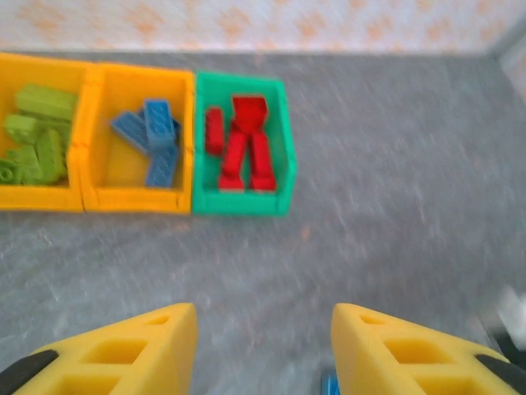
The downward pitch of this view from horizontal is 62 deg.
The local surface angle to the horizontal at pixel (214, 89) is 81 deg.
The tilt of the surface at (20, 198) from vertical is 46 deg.
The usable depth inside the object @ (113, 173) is 8cm.
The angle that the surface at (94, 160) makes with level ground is 89 deg.
